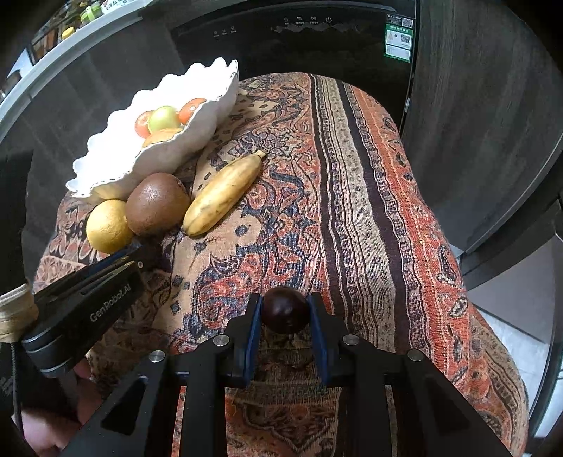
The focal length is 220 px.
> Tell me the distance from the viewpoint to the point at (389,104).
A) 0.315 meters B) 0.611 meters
A
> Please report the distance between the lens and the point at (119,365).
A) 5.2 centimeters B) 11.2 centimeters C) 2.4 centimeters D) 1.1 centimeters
B
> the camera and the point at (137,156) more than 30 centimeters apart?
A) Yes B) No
B
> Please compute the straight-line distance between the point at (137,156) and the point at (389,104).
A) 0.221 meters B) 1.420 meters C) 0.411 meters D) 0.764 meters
C
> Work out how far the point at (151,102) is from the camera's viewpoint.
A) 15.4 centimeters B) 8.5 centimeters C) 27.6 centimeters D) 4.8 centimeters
C
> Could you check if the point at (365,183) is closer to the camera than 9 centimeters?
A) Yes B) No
B
